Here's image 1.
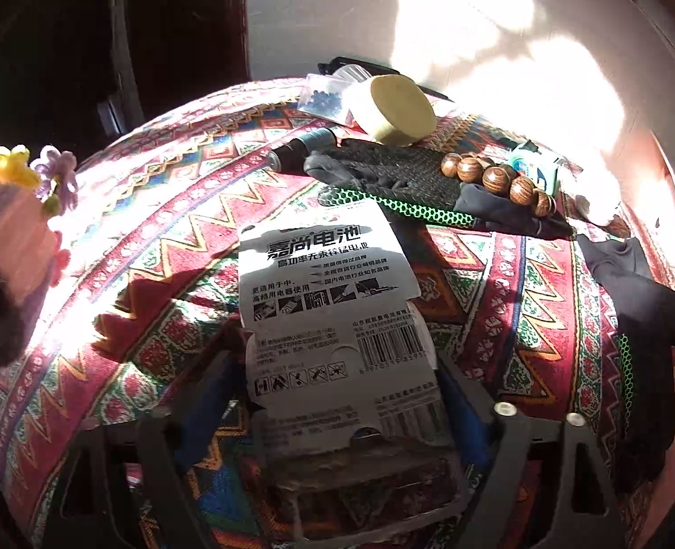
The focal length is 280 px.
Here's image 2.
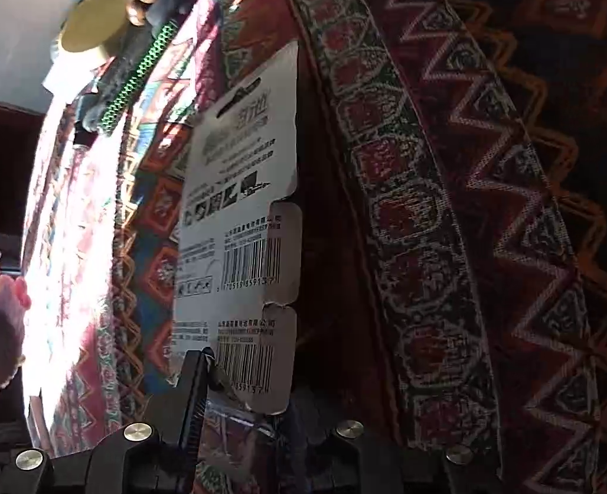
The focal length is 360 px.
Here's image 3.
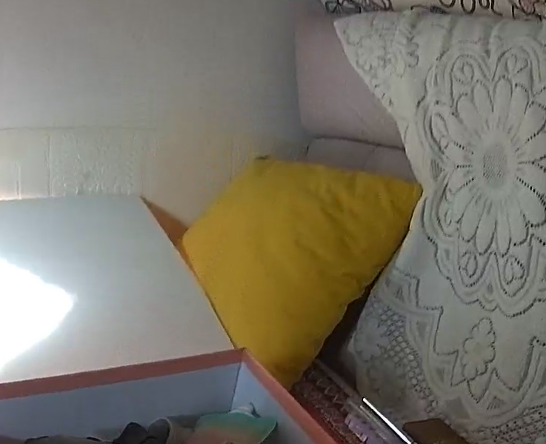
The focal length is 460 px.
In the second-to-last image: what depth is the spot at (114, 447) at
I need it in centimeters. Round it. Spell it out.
Six centimetres
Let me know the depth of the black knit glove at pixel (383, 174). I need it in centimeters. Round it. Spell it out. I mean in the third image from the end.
Nineteen centimetres
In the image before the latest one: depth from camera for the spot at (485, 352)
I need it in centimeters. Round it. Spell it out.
Eight centimetres
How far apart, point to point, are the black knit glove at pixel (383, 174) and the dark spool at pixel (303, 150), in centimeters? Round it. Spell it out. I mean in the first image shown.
Seven centimetres
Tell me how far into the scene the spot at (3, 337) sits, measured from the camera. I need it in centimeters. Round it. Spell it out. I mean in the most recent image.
Forty-six centimetres
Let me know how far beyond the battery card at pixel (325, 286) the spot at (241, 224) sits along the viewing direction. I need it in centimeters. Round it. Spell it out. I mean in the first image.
Six centimetres
